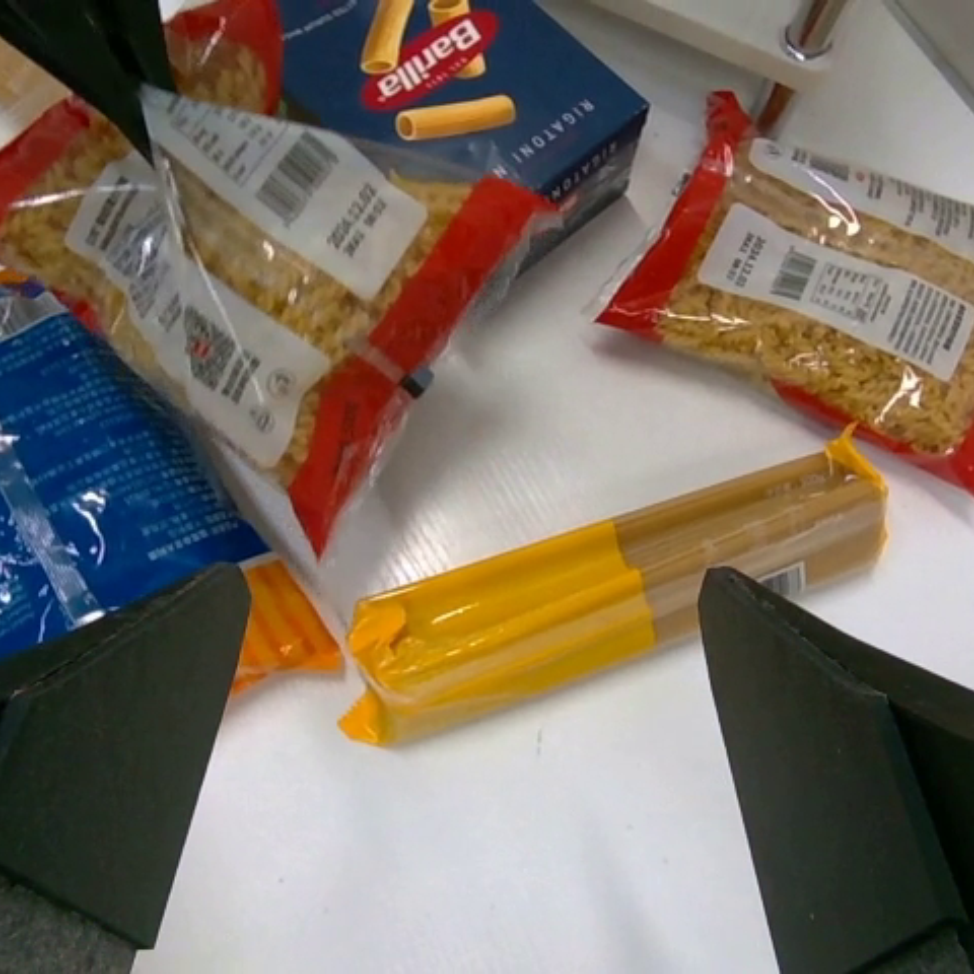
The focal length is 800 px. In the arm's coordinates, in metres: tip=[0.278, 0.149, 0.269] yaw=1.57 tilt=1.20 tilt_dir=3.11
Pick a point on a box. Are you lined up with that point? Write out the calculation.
Box: pixel (485, 86)
Going straight down, the gripper lands at: (448, 678)
Offset right in the picture ≈ 0.011 m
Offset up in the picture ≈ 0.296 m
Picture right, in the arm's axes = (cos(yaw), sin(yaw)) = (cos(1.57), sin(1.57)) = (0.001, 1.000)
Picture up, in the arm's axes = (-sin(yaw), cos(yaw)) = (-1.000, 0.001)
Move = offset right × picture right + offset up × picture up = 0.011 × (0.001, 1.000) + 0.296 × (-1.000, 0.001) = (-0.296, 0.011) m
Target = tip + move = (0.278, 0.149) + (-0.296, 0.011) = (-0.018, 0.160) m
Distance to move = √((-0.296)² + 0.011²) = 0.296 m
Lined up (within 0.02 m)? 0.296 ≥ 0.02, so no
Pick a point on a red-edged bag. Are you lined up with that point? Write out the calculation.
Red-edged bag: pixel (863, 293)
Going straight down, the gripper lands at: (448, 678)
Offset right in the picture ≈ 0.211 m
Offset up in the picture ≈ 0.196 m
Picture right, in the arm's axes = (cos(yaw), sin(yaw)) = (cos(1.57), sin(1.57)) = (0.001, 1.000)
Picture up, in the arm's axes = (-sin(yaw), cos(yaw)) = (-1.000, 0.001)
Move = offset right × picture right + offset up × picture up = 0.211 × (0.001, 1.000) + 0.196 × (-1.000, 0.001) = (-0.196, 0.211) m
Target = tip + move = (0.278, 0.149) + (-0.196, 0.211) = (0.082, 0.360) m
Distance to move = √((-0.196)² + 0.211²) = 0.288 m
Lined up (within 0.02 m)? 0.288 ≥ 0.02, so no
